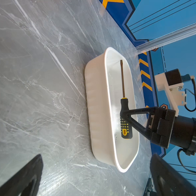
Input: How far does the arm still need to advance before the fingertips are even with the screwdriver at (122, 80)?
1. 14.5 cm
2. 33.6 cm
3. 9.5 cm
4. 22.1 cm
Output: 4
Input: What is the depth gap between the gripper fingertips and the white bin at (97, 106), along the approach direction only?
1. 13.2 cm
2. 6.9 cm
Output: 1
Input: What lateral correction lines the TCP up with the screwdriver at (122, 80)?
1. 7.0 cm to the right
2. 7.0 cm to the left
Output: 1
